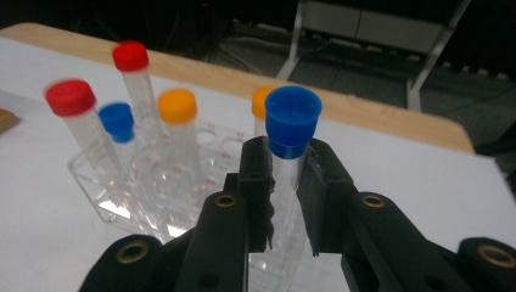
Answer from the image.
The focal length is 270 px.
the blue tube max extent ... 2 cm
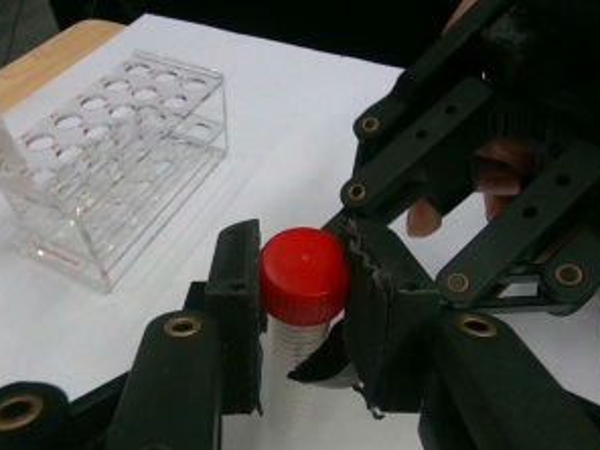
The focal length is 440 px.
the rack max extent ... 18 cm
